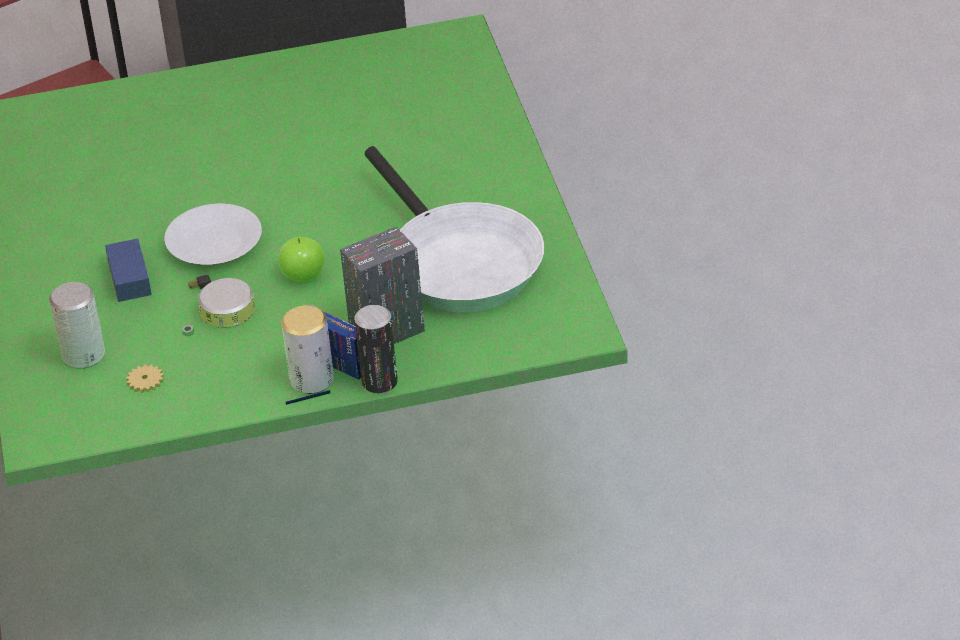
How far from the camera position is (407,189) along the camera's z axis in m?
4.003

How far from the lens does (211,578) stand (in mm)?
4302

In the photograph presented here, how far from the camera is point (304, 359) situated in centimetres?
368.0

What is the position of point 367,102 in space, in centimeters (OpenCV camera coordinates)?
(-19.1, -36.9, 428.3)

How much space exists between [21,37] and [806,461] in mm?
2154

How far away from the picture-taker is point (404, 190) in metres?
4.002

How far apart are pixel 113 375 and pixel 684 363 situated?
4.163 feet

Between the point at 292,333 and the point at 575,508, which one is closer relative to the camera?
the point at 292,333

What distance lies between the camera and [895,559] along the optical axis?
424.7cm

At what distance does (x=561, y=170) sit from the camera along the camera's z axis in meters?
5.118

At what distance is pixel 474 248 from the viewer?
3961 mm

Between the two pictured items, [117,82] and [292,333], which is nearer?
[292,333]

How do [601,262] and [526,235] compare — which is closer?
[526,235]

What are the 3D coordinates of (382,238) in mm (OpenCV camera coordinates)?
(-144, -121, 3738)

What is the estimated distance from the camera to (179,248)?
13.093 ft

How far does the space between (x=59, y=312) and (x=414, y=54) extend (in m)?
0.944

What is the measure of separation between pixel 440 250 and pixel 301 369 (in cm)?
38.0
